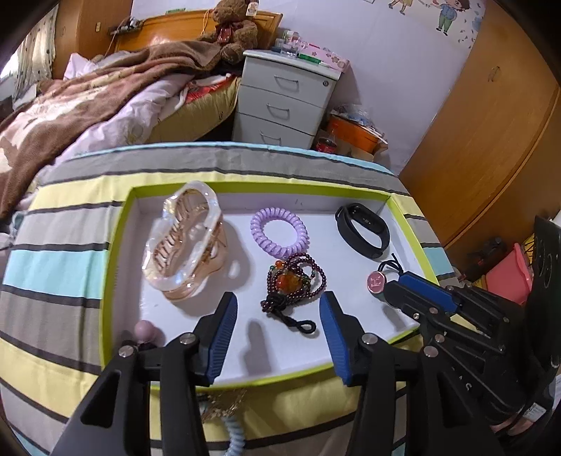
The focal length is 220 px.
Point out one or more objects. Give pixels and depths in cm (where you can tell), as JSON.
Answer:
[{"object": "white nightstand", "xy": [288, 95], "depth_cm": 73.1}, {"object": "gold chain", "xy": [222, 405]}, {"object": "black wristband", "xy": [354, 239], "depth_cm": 20.0}, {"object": "pink ball", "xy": [146, 332], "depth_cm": 10.6}, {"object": "striped cloth", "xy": [53, 267]}, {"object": "dark bead bracelet", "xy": [295, 281]}]

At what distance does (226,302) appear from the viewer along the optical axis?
0.107 meters

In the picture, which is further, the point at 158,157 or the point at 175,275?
the point at 158,157

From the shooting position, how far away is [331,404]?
11.9cm

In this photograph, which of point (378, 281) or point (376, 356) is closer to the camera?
point (376, 356)

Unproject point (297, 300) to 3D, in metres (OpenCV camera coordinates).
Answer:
(0.015, 0.045, 0.161)

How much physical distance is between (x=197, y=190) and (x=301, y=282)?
106 millimetres

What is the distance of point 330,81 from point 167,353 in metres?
0.900

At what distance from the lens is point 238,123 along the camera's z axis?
888mm

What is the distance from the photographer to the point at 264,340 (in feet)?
0.450

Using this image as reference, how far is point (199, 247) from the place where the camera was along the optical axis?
0.412 feet

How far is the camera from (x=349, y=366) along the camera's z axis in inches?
2.62

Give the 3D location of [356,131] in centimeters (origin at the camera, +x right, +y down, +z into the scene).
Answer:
(41.2, -57.3, 96.1)

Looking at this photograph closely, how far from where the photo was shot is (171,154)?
0.227m

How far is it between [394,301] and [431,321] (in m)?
0.042

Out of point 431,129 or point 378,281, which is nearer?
point 378,281

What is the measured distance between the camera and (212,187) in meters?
0.173

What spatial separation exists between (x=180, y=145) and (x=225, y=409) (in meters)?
0.283
